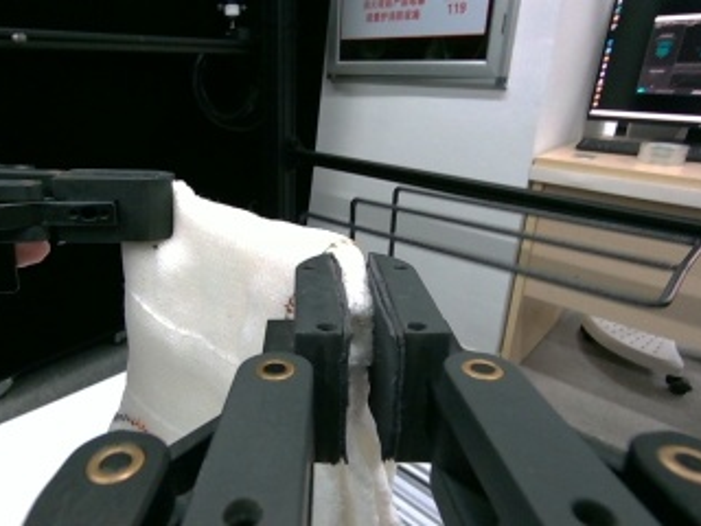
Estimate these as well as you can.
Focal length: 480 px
Operator: Let me know the depth of point (522, 255).
a) 4.8 ft
b) 15.4 ft
c) 7.1 ft
d) 10.4 ft
Robot: a)
Operator: Estimate the camera's range to point (559, 202).
a) 3.4 ft
b) 1.8 ft
Robot: a)
Operator: What's the depth to point (461, 312)?
a) 3.2 ft
b) 14.3 ft
c) 5.2 ft
d) 8.6 ft
Robot: c)
Operator: Depth to point (362, 496), please.
a) 0.1 ft
b) 0.3 ft
Robot: b)
Operator: What's the as-the-crow-flies distance from point (47, 25) to point (461, 312)?
a) 4.6 ft
b) 2.1 ft
Robot: a)
Operator: What distance is point (662, 277) from the camera at?
a) 17.1 ft
b) 4.1 ft
c) 8.4 ft
d) 35.0 ft
Robot: b)
Operator: Need depth of point (47, 25) from the camera.
a) 1.6 ft
b) 7.4 ft
c) 3.5 ft
d) 15.7 ft
Robot: c)
